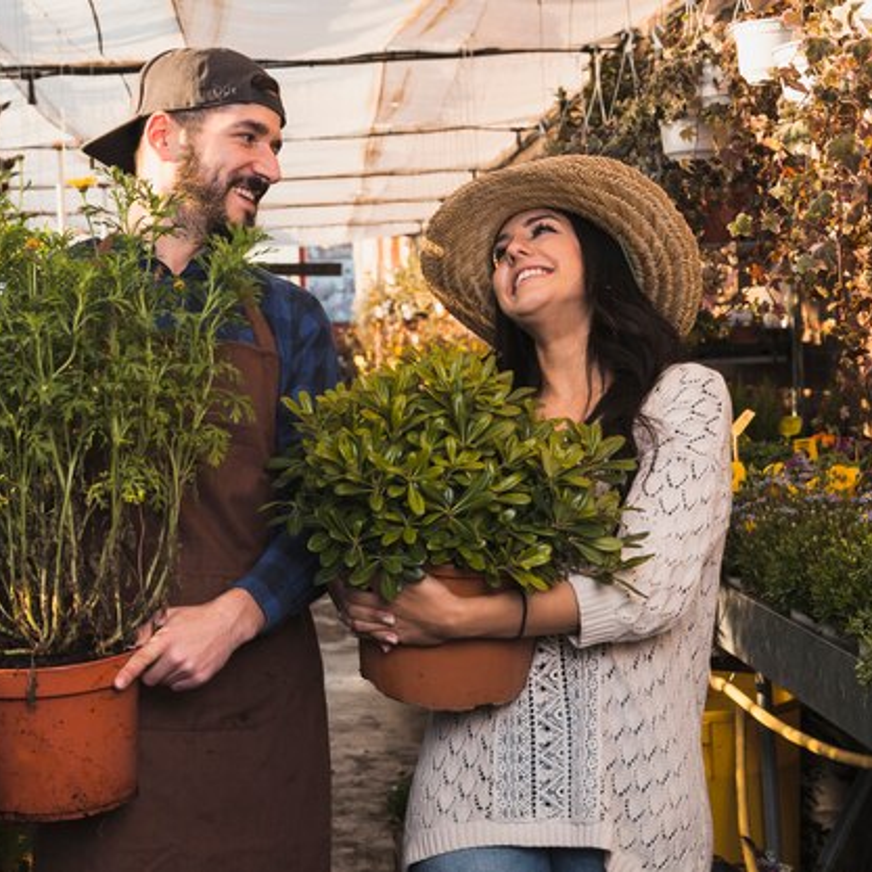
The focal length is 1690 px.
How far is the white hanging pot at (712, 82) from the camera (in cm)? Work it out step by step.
Edges: (708, 62), (708, 106)
Actual size ≈ 13.8 cm
Apparent size = 106 - 62 = 44 px
Depth = focal length × actual size / apparent size = 1690 × 13.8 / 44 = 530.0 cm
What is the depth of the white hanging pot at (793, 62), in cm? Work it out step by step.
Edges: (785, 42), (803, 102)
Actual size ≈ 16.0 cm
Apparent size = √((803 - 785)² + (102 - 42)²) = 63 px
Depth = focal length × actual size / apparent size = 1690 × 16.0 / 63 = 429.2 cm
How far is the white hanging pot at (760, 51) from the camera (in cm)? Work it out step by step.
Edges: (733, 42), (798, 42)
Actual size ≈ 17.1 cm
Apparent size = 798 - 733 = 65 px
Depth = focal length × actual size / apparent size = 1690 × 17.1 / 65 = 444.6 cm
